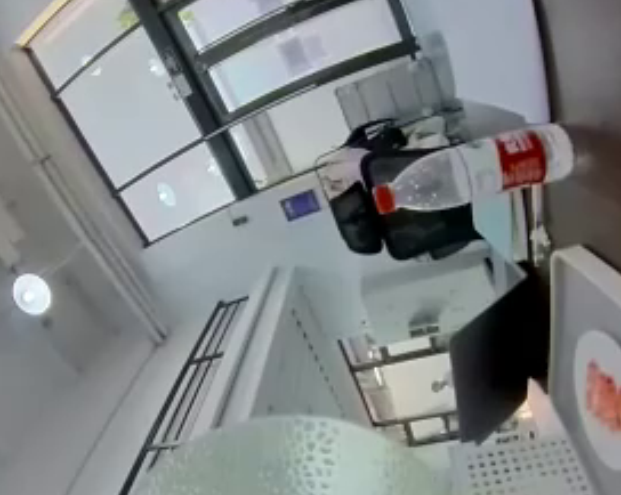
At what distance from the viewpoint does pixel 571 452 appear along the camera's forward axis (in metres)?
0.358

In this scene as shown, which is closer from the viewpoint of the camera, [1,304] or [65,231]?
[1,304]

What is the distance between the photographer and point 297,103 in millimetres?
4102

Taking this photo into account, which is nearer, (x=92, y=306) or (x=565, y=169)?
(x=565, y=169)

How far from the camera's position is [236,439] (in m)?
0.087

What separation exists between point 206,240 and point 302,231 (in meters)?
1.289

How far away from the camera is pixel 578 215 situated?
36.4cm

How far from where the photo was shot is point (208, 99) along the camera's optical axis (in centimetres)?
417.9

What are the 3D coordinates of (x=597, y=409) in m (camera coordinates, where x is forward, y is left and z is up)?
(0.289, -0.318, -0.149)

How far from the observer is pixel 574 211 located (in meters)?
0.374

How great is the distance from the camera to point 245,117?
13.742 feet

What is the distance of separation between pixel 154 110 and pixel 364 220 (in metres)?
3.782

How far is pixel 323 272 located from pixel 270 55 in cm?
263.5

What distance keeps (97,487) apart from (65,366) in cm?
208.8

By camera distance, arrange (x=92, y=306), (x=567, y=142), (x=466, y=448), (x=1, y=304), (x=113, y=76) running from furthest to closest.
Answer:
(x=92, y=306)
(x=113, y=76)
(x=1, y=304)
(x=466, y=448)
(x=567, y=142)

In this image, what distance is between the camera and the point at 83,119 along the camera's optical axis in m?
4.322

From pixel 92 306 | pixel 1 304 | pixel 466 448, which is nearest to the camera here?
pixel 466 448

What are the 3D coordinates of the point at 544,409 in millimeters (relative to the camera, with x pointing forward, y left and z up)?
(546, -461, -278)

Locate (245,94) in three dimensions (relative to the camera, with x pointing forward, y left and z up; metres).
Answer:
(4.148, 0.731, 1.826)

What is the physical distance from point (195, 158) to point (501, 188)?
4.511 metres

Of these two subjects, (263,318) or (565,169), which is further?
(263,318)

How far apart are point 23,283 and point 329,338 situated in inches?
159.26

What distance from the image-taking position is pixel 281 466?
8.6cm
